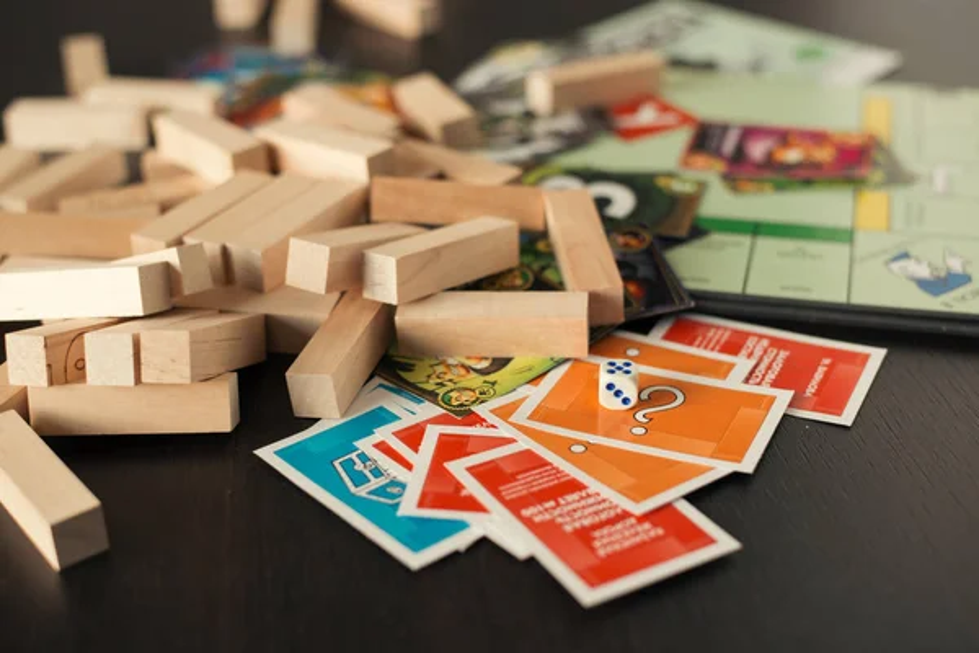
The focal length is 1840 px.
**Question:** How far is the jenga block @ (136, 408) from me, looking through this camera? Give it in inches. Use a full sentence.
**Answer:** The distance from the camera to the jenga block @ (136, 408) is 25.3 inches.

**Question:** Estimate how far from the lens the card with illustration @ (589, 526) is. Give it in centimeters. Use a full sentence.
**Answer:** The camera sees the card with illustration @ (589, 526) at a depth of 58.9 centimeters.

